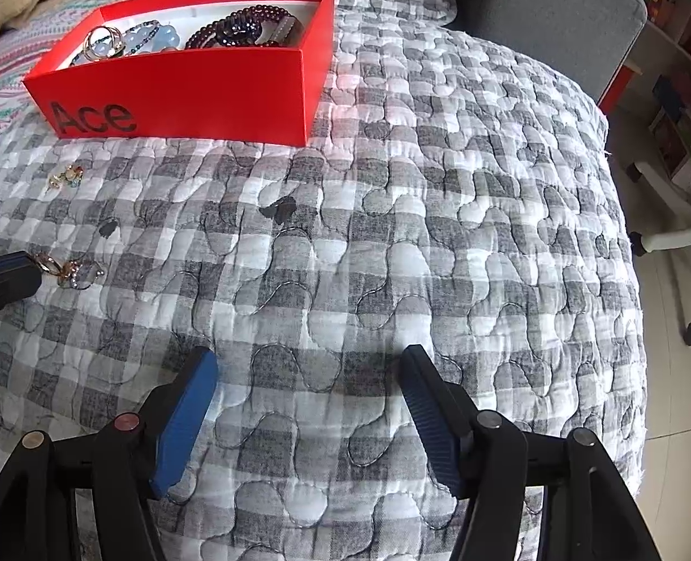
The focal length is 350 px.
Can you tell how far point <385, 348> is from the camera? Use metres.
It's roughly 0.126m from the lens.
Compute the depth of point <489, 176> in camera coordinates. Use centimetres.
Depth: 16.7cm.
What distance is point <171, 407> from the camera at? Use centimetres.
That's 7.9cm.
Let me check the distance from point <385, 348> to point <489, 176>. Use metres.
The distance is about 0.108m.
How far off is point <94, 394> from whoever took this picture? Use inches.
It's about 4.2in away.
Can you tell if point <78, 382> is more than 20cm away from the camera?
Nope.
